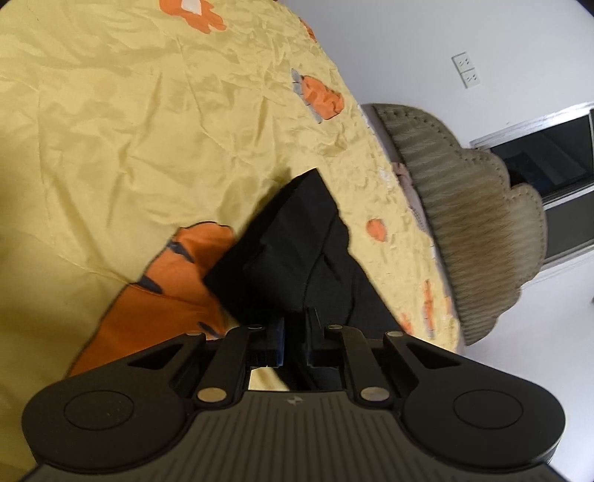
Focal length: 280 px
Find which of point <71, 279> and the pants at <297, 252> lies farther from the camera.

The pants at <297, 252>.

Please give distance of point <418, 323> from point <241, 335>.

0.558 metres.

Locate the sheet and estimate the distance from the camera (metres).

<111, 129>, 0.120 metres

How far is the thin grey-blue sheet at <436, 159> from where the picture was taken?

Can't see any thin grey-blue sheet.

